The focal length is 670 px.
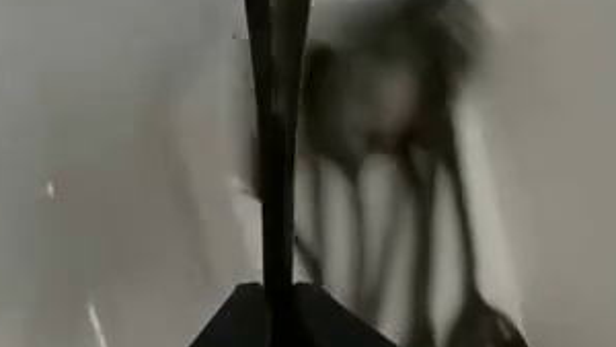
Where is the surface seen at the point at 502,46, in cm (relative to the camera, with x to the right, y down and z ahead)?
(7.4, -4.9, 27.1)

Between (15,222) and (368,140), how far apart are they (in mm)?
128

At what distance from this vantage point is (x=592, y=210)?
255 millimetres

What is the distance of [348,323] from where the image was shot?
91mm

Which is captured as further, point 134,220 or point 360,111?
point 360,111

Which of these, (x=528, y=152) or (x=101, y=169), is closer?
(x=101, y=169)

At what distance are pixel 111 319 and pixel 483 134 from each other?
0.527 ft

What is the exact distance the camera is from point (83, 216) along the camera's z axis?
211 mm

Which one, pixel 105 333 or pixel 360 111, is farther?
pixel 360 111

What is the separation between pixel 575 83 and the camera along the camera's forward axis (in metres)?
0.250

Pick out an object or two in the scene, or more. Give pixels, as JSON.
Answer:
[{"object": "black spoon", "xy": [274, 68]}]

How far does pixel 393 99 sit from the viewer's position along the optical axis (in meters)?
0.259

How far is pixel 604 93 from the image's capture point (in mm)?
243

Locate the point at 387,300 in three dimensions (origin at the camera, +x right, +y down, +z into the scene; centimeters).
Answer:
(2.9, 4.8, 25.5)

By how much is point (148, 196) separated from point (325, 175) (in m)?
0.065

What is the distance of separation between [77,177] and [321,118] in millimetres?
89

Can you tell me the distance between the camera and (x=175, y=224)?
22.6 cm

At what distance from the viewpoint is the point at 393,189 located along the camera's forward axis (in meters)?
0.260
